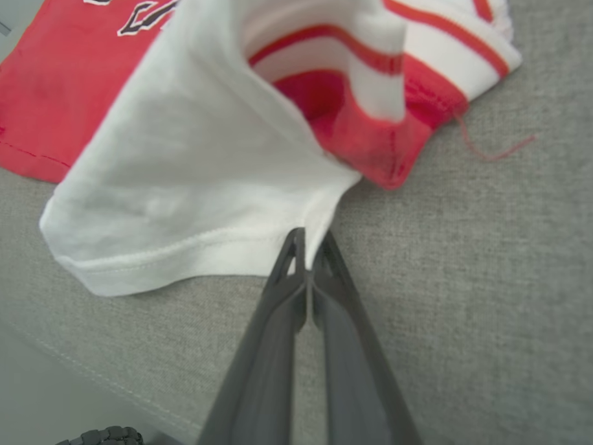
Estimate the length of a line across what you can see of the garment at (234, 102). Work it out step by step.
True span: about 6.1 cm
Edge pixels: (163, 32), (336, 203)
Apparent span = sqrt((336 - 163)^2 + (203 - 32)^2) = 243 px
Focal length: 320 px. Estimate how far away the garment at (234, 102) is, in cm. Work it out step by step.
Depth = focal length * true span / apparent span = 320 * 6.1 / 243 = 8.0 cm
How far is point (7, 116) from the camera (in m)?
0.236
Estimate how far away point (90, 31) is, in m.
0.210
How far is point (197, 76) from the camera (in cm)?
7.0
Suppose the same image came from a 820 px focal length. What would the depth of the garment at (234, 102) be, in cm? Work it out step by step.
Depth = focal length * true span / apparent span = 820 * 6.1 / 243 = 20.6 cm
